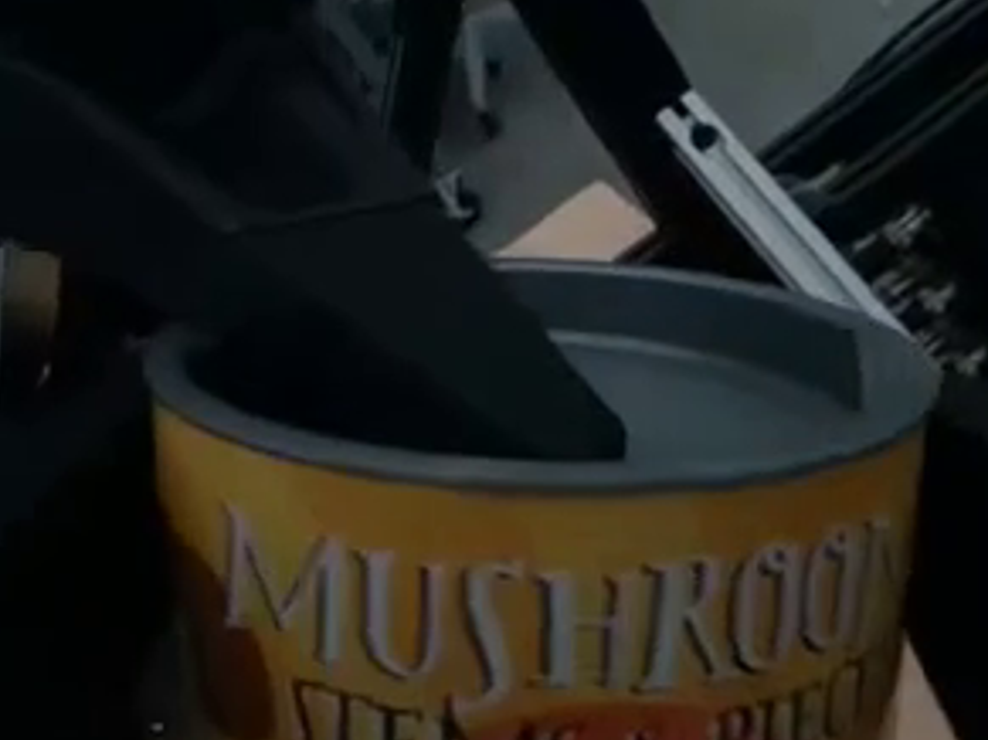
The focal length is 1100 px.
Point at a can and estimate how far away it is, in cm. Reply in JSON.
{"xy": [507, 636], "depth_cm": 7.0}
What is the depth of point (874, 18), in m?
2.22
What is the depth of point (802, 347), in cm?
11.6
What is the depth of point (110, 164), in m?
0.10
